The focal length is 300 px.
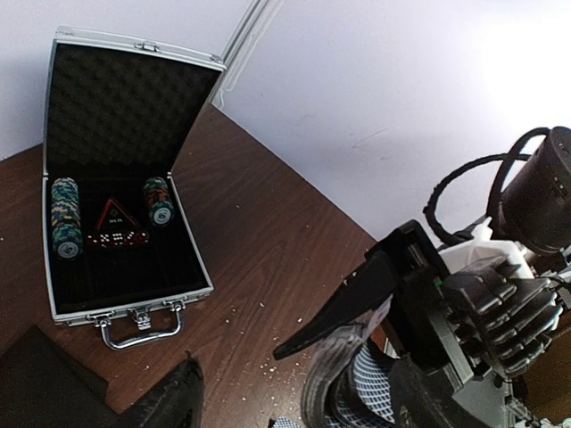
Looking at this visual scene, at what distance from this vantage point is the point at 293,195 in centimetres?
67.7

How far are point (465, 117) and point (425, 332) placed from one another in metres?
0.624

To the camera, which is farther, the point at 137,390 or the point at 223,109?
the point at 223,109

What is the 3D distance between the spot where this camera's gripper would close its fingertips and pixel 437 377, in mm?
81

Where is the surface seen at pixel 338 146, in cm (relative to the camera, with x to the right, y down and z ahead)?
(11.3, -19.4, 74.1)

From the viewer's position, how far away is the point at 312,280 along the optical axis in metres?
0.536

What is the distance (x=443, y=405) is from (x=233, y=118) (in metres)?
0.865

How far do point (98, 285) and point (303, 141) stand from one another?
610 millimetres

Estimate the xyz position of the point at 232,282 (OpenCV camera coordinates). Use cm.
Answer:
(-9.2, 8.9, 43.7)

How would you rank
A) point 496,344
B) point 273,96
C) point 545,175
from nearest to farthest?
point 496,344 < point 545,175 < point 273,96

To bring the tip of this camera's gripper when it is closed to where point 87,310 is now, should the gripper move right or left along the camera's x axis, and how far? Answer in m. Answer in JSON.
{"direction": "left", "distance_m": 0.220}

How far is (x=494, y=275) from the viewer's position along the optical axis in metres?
0.072

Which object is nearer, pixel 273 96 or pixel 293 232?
pixel 293 232

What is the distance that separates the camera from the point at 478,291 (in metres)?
0.073

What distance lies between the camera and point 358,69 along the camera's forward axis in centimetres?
63.4

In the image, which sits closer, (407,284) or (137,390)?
(407,284)

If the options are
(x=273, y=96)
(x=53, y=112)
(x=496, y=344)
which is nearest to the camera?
(x=496, y=344)

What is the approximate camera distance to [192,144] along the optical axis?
1.937 ft

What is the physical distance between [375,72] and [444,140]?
227 millimetres

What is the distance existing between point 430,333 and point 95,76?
0.380 m

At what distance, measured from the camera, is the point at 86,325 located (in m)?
0.273

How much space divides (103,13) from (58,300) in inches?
16.15

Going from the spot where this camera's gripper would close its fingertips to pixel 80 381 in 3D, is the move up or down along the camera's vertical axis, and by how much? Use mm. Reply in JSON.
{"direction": "down", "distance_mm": 107}

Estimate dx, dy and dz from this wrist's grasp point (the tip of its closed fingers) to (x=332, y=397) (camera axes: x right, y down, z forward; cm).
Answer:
(1.3, 1.0, 0.2)

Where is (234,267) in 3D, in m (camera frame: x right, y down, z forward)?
(-0.093, 0.068, 0.457)

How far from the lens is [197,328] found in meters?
0.358

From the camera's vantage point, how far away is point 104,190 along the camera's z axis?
0.376 meters
